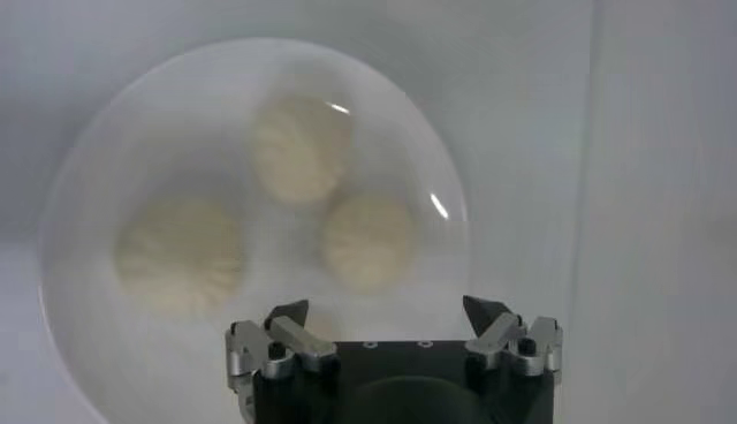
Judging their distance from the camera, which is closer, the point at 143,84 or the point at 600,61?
the point at 143,84

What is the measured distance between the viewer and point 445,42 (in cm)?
35.7

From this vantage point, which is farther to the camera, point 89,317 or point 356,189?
point 356,189

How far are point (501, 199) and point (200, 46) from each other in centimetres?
29.7

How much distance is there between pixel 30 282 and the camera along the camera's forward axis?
237 millimetres

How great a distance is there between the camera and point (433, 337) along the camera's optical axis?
351 mm

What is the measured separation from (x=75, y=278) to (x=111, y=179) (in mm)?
66

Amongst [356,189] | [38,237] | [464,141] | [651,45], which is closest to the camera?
[38,237]

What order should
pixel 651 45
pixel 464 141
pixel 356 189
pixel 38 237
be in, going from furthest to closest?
pixel 651 45 → pixel 464 141 → pixel 356 189 → pixel 38 237

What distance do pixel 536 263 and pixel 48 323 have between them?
412 mm

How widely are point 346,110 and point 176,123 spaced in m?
0.126

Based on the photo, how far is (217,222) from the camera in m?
0.275

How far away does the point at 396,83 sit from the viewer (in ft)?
1.104

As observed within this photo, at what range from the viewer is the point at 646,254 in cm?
42.8

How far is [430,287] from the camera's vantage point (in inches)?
13.73

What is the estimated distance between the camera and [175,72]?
0.257 meters

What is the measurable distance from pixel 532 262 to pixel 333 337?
0.226 m

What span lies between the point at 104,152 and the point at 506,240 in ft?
1.136

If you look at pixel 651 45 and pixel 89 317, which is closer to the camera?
pixel 89 317

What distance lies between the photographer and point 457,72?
363mm

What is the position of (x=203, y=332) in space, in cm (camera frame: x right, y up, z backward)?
(-12.1, -8.3, -27.2)

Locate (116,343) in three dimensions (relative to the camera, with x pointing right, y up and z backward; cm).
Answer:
(-16.9, -8.4, -25.0)

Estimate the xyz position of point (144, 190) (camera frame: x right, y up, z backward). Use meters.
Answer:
(-0.153, 0.017, -0.254)
